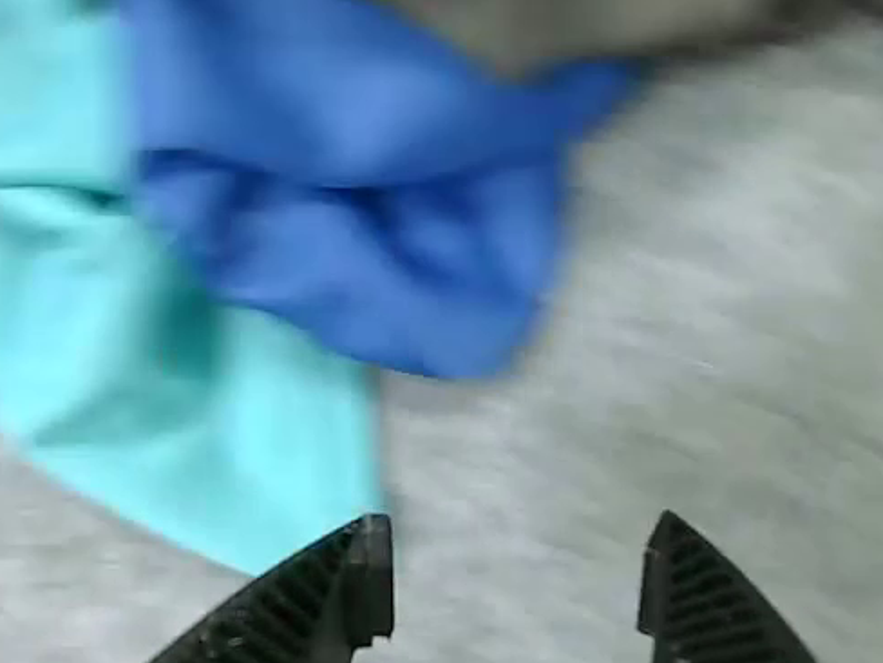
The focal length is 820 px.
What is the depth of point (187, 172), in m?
0.17
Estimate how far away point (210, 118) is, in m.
0.17
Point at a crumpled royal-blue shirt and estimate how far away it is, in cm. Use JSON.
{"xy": [350, 205], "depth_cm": 18.2}
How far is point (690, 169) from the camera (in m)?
0.21
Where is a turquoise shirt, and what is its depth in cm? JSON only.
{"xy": [132, 388], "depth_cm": 18.6}
